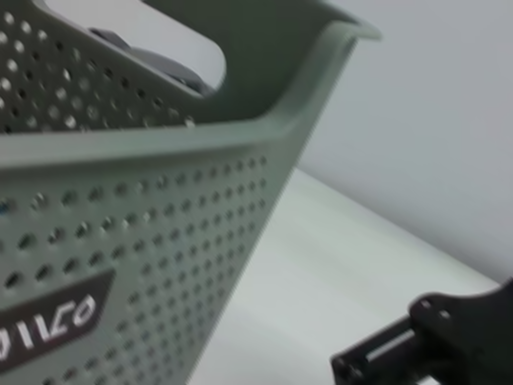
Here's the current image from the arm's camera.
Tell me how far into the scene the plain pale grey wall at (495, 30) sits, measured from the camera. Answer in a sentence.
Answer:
The plain pale grey wall at (495, 30) is at a depth of 0.82 meters.
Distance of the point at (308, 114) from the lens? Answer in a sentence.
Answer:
The point at (308, 114) lies at roughly 0.32 meters from the camera.
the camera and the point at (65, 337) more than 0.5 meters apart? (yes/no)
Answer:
no
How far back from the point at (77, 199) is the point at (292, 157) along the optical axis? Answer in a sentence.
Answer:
Relative to the camera, the point at (292, 157) is deeper than the point at (77, 199) by 0.13 meters.
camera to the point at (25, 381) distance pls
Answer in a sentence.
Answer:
The point at (25, 381) has a depth from the camera of 0.23 meters.
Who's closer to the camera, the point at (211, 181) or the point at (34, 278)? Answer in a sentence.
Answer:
Comparing the point at (211, 181) with the point at (34, 278), the nearer to the camera is the point at (34, 278).
